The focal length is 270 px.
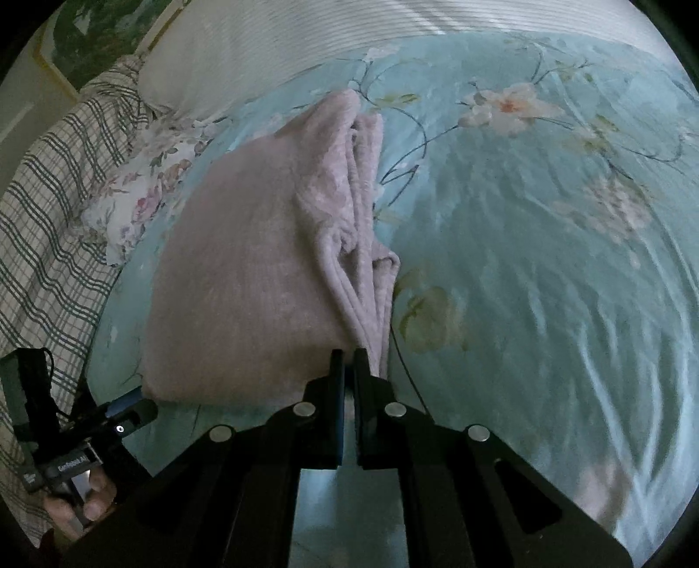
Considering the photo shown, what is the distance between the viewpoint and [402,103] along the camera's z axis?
24.8cm

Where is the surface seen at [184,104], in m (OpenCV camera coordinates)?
(-0.438, -0.503, 0.500)

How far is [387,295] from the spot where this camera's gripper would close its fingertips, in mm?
43

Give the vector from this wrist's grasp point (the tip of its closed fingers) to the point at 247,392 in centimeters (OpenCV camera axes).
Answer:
(-5.4, 2.1, 0.3)

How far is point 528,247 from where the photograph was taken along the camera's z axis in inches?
4.36

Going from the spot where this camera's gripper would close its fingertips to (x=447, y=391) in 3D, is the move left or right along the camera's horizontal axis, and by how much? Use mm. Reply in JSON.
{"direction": "right", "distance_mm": 44}

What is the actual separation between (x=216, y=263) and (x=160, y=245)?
0.305 metres

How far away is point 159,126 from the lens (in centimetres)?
55.0

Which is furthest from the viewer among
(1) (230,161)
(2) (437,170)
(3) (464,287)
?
(1) (230,161)

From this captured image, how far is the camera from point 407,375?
12.1cm

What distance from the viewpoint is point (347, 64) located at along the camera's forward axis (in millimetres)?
335

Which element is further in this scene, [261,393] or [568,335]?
[261,393]

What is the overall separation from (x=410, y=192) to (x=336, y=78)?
12.55 inches

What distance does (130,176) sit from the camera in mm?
463

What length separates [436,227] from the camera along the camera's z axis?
0.507 ft

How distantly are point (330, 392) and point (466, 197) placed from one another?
0.142 metres

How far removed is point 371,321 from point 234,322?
0.079 m

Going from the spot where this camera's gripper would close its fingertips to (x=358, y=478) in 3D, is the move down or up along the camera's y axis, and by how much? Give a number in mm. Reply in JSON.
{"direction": "down", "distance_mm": 54}

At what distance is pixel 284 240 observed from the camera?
14.7 centimetres

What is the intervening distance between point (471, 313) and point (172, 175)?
0.672m

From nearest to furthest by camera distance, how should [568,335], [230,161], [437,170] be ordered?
1. [568,335]
2. [437,170]
3. [230,161]

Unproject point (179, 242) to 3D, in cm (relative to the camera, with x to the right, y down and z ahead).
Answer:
(-15.0, -4.2, 20.8)

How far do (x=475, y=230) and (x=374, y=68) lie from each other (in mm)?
350

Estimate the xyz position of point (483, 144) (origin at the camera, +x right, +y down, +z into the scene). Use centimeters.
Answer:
(11.0, -11.4, 16.8)

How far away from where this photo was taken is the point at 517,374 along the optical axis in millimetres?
87

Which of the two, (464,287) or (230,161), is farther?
(230,161)
